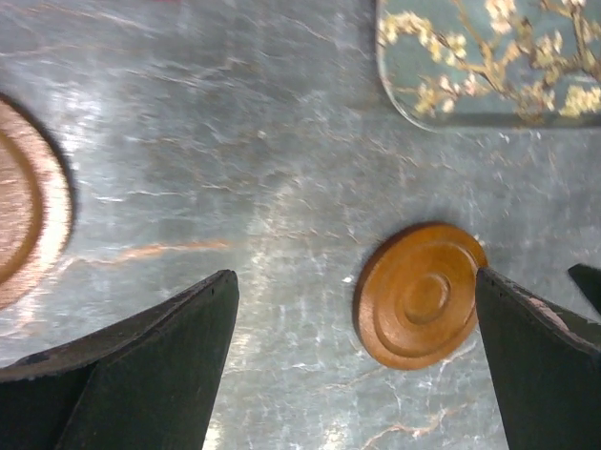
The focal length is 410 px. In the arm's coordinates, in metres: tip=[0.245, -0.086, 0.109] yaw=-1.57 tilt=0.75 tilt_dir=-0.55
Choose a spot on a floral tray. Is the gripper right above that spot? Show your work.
Floral tray: pixel (497, 60)
Going straight down, the gripper lands at: (279, 215)
Error right in the image ≈ 0.147 m
Error up in the image ≈ 0.089 m
Image right, in the arm's axes = (cos(yaw), sin(yaw)) = (cos(-1.57), sin(-1.57)) = (0.001, -1.000)
Image up, in the arm's axes = (-sin(yaw), cos(yaw)) = (1.000, 0.001)
Move = error right * image right + error up * image up = 0.147 * (0.001, -1.000) + 0.089 * (1.000, 0.001) = (0.089, -0.147) m
Target = tip + move = (0.245, -0.086) + (0.089, -0.147) = (0.334, -0.233) m
Distance to move = sqrt(0.089^2 + (-0.147)^2) = 0.172 m
Lined up (within 0.02 m)? 0.172 >= 0.02, so no
